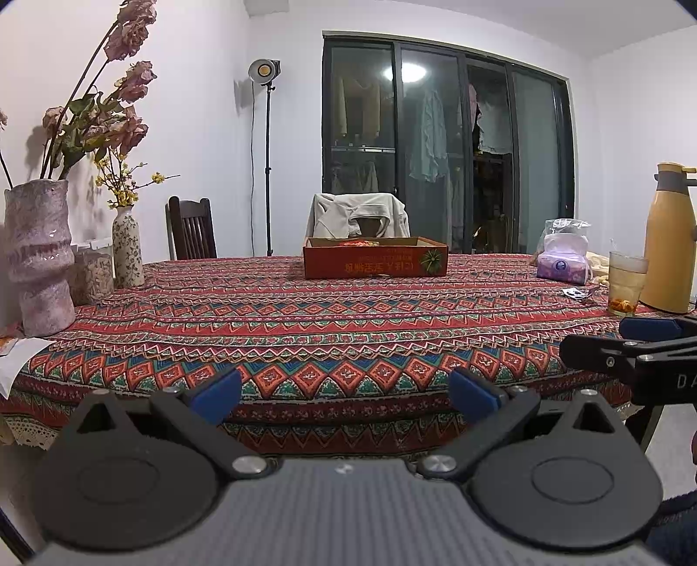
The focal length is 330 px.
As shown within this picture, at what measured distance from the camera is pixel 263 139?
1.939 meters

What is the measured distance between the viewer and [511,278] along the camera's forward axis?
691 mm

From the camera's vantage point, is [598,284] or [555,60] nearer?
[598,284]

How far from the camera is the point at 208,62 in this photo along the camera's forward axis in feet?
4.040

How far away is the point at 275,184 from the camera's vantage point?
2078 mm

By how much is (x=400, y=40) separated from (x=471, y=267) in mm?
2213

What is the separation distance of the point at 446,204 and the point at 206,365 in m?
2.715

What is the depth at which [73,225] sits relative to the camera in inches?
20.78

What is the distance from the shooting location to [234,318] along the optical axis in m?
0.442

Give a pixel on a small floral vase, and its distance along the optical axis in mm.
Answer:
(127, 246), 603 mm

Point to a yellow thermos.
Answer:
[669,244]

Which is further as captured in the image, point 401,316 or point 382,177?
point 382,177

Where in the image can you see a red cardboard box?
(376, 262)

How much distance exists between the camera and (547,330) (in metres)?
0.381

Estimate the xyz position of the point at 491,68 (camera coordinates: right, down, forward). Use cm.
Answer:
(126.8, -194.0, 214.1)

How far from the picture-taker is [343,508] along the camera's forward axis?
0.153 feet

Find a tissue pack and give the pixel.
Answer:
(562,264)

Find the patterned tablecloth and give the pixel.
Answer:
(331, 322)

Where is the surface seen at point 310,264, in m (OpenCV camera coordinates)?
(-0.074, -0.055, 0.683)

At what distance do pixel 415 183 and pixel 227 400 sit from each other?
272.9 centimetres

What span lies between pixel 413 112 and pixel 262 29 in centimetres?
139.2

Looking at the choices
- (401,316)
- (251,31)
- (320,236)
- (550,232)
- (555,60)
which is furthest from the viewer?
(555,60)
